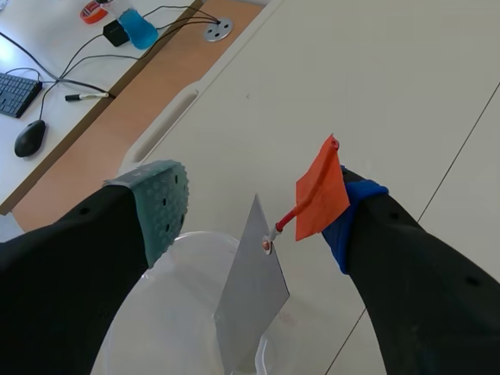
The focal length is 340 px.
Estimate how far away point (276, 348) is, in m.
0.230
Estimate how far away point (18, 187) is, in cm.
73.1
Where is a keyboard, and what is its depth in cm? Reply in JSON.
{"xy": [15, 93], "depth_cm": 90.0}
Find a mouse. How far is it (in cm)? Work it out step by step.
Location: (30, 135)
Endpoints: (15, 154), (45, 125)
Size in pixels = √((45 - 15)² + (154 - 125)²) = 42 px
Physical size ≈ 9.0 cm
Depth = focal length × physical size / size in pixels = 340 × 9.0 / 42 = 72.9 cm
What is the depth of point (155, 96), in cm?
74.9
